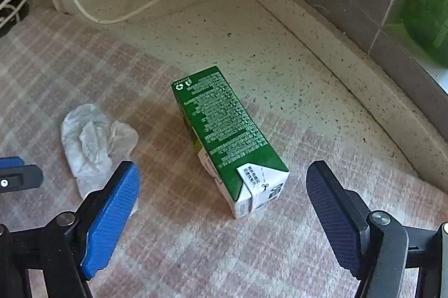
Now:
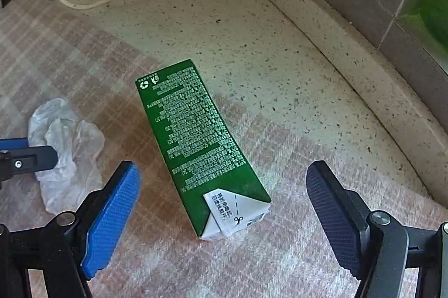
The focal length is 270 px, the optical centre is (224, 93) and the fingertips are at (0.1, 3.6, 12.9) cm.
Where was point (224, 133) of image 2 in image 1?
[249, 122]
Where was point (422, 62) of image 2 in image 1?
[406, 63]
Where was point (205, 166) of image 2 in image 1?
[237, 147]
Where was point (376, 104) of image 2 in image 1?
[368, 102]
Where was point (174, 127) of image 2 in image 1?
[208, 119]
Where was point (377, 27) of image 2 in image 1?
[367, 35]
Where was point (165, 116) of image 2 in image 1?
[201, 111]
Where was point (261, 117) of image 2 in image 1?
[272, 114]
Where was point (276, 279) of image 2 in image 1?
[293, 247]
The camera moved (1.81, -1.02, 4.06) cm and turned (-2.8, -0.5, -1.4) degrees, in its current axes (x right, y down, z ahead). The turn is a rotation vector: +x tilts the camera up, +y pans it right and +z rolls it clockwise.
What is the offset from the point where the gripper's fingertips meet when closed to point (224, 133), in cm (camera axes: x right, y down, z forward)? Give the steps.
Same point in image 1: (249, 122)
Lens distortion: small
Corrected for the turn = (249, 122) rotated by (2.8, 0.5, 1.4) degrees = (251, 109)
Shift in x = 251 - 224 = 27 px
Pixels from centre = 251 - 224 = 27 px
Depth = (focal length × move right - pixels from centre × move ahead) / shift = (270 × 1.81 - 27 × 4.06) / 27 = (488.7 - 109.62) / 27 = 379.08 / 27 = 14.0 cm
Right of the camera = (x - centre x) × depth / focal length = (224 - 224) × 14.0 / 270 = 0.0 cm
Down from the camera = (y - centre y) × depth / focal length = (133 - 93) × 14.0 / 270 = 2.1 cm
Offset = (right, down, depth) - fingertips = (0.0, 2.1, 14.0) - (0.1, 3.6, 12.9) = (-0.1, -1.5, 1.1) cm
Would closing now pinch that exact spot? maybe
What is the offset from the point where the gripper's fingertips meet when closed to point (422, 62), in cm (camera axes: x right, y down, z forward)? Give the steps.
Same point in image 1: (406, 63)
Lens distortion: too large to triangulate
Depth by eye ≈ 17.4 cm
Right of the camera ≈ 16.1 cm
Down from the camera ≈ -2.5 cm
Offset = (right, down, depth) - fingertips = (16.1, -2.5, 17.4) - (0.1, 3.6, 12.9) = (16.0, -6.1, 4.5) cm
Would closing now pinch that exact spot? no
